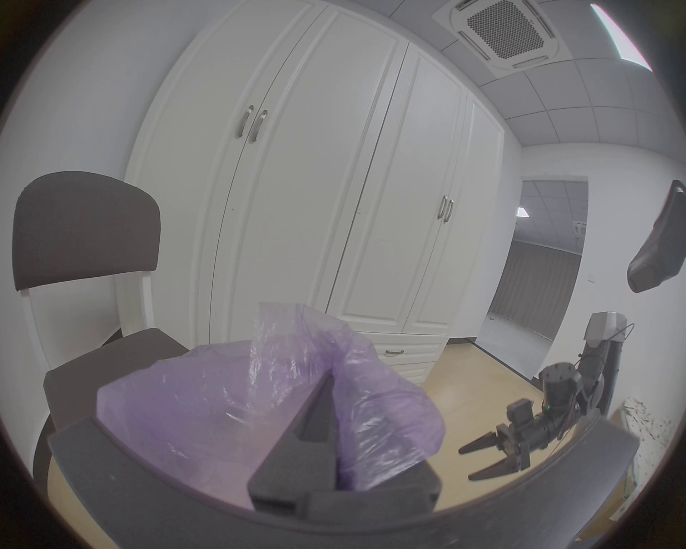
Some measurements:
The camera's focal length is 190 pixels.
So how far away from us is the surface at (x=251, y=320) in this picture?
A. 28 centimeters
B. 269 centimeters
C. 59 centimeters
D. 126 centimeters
C
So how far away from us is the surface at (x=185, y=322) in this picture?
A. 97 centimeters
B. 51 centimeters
B
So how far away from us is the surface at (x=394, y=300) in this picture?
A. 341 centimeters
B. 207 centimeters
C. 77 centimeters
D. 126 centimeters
C
